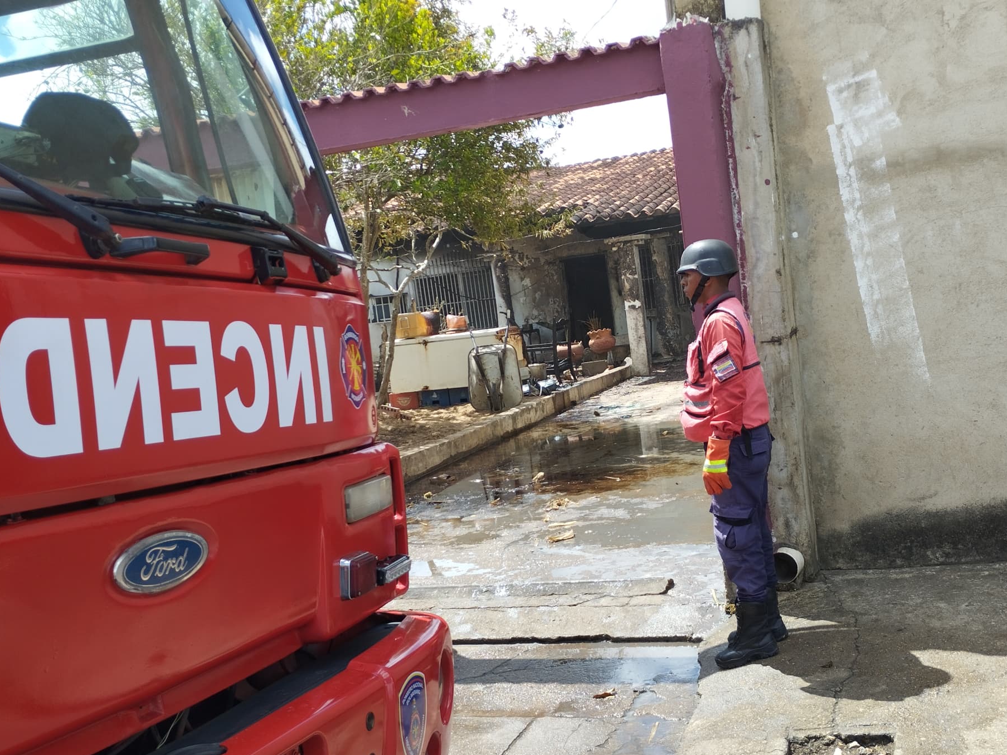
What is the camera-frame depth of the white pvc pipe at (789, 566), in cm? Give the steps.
Opposite edges: (788, 546), (788, 590)
Real size across the line of sight ≈ 20.4 cm
Size in pixels = 590 − 546 = 44 px
Focal length ≈ 1020 px
Distance from the camera = focal length × real size ÷ size in pixels = 1020 × 20.4 ÷ 44 = 472.9 cm
